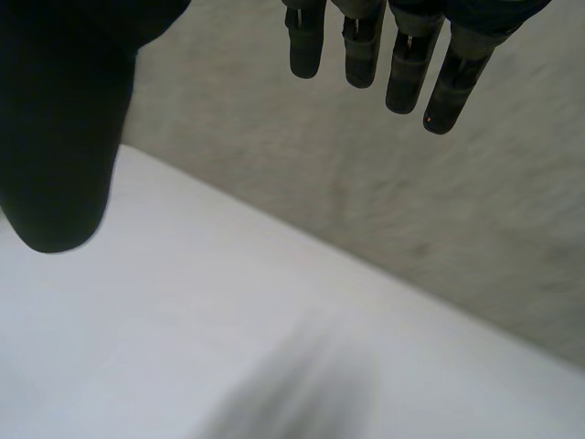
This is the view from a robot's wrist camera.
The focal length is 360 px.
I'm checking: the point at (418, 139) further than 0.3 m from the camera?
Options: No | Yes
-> Yes
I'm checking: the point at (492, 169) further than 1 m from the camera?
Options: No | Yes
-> No
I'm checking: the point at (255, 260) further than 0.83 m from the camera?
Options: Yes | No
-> No
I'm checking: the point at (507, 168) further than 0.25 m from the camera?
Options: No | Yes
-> Yes
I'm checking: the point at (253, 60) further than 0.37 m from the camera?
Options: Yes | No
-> Yes
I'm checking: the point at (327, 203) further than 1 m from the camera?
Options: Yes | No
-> No
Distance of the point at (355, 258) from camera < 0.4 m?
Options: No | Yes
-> No
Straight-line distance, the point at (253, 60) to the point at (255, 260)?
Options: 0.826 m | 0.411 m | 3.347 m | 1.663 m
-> 0.411 m
